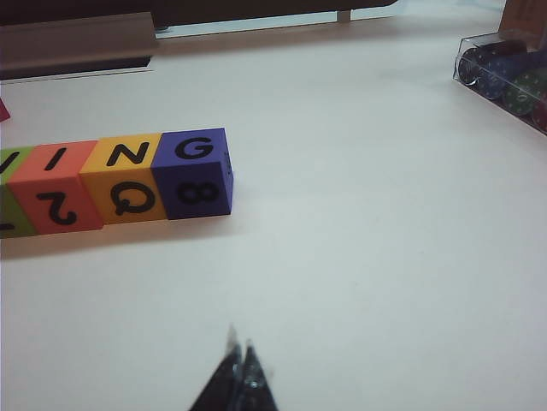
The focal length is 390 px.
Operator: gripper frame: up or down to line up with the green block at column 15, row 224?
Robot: Down
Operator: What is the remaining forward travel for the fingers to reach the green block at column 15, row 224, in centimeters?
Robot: ~18.8 centimeters
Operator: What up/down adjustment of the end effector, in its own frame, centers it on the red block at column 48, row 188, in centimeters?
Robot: 6.1 centimeters down
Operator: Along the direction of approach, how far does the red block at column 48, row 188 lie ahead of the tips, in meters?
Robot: ~0.189 meters
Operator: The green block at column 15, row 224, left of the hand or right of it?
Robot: Left
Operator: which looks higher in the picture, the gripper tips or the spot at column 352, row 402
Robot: The gripper tips
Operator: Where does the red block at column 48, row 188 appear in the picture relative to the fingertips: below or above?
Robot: Above
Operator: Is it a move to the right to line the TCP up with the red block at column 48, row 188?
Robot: No
